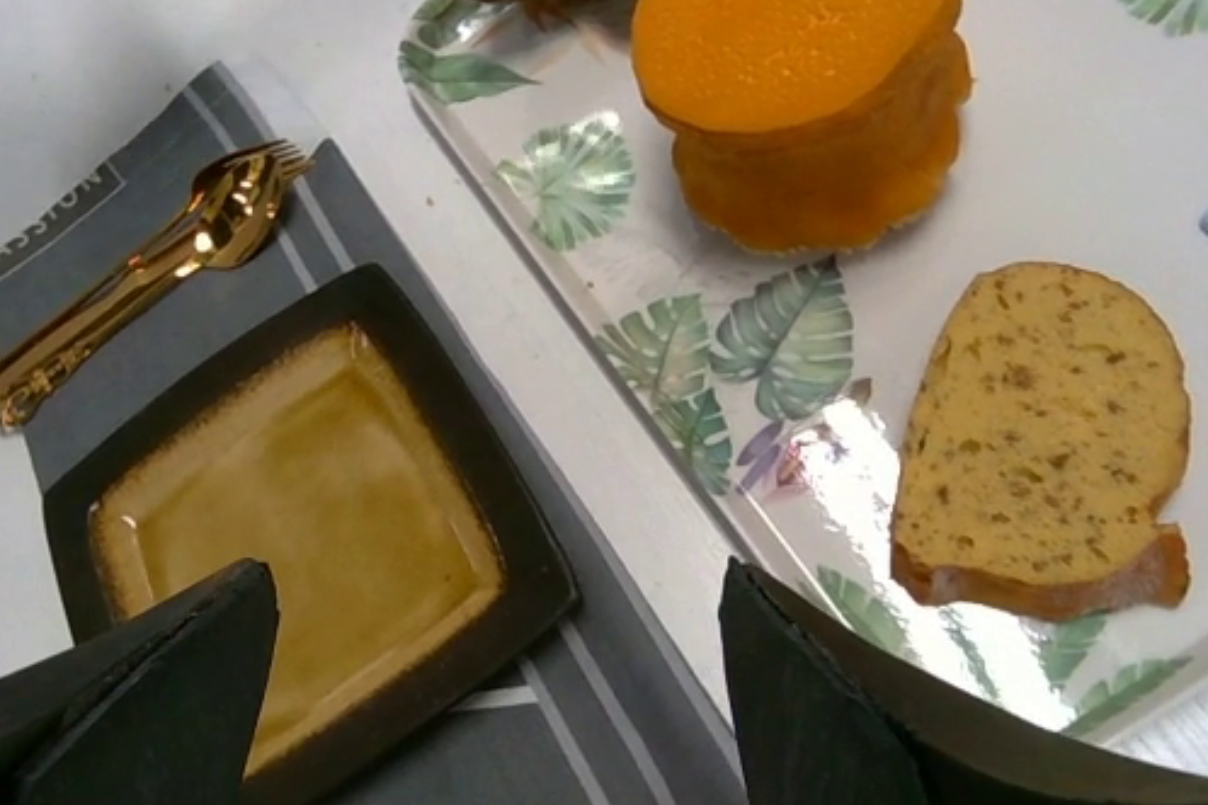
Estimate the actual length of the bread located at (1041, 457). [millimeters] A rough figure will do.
120 millimeters
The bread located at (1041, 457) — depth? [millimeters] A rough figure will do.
300 millimeters
